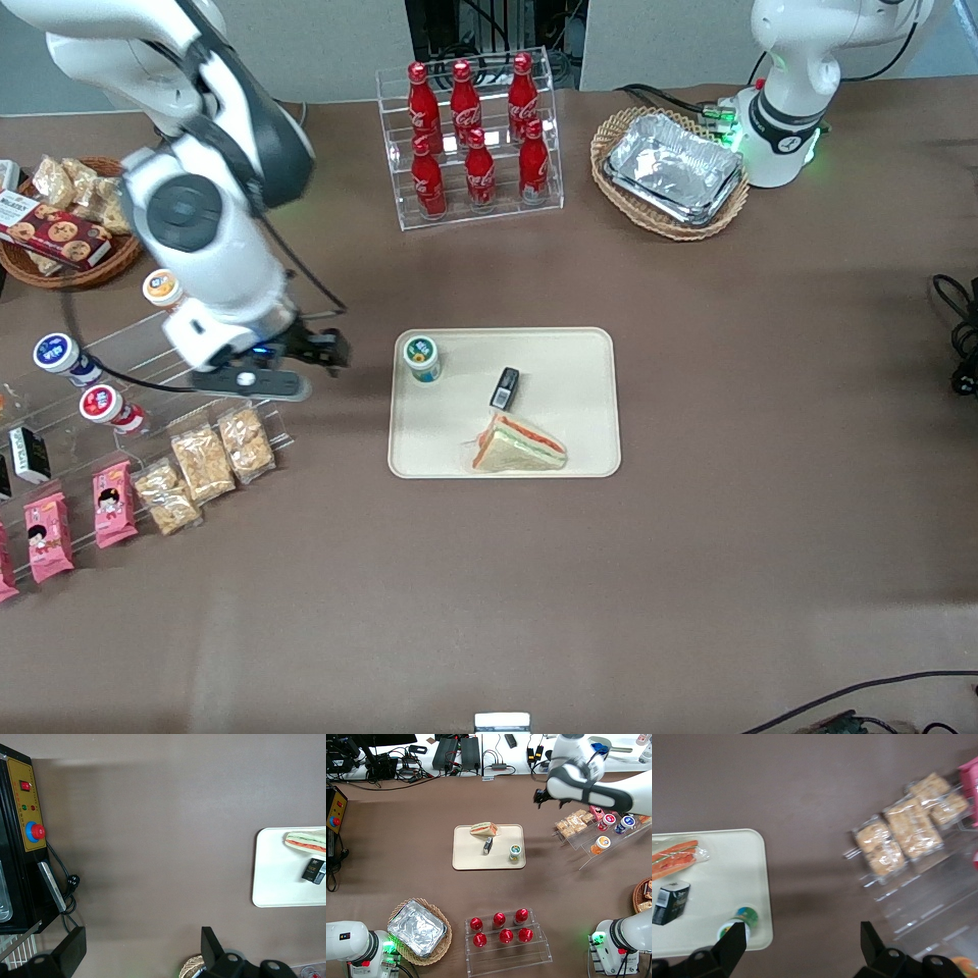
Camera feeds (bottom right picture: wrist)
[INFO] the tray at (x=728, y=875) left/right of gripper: left
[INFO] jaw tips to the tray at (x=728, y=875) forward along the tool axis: 26.2 cm
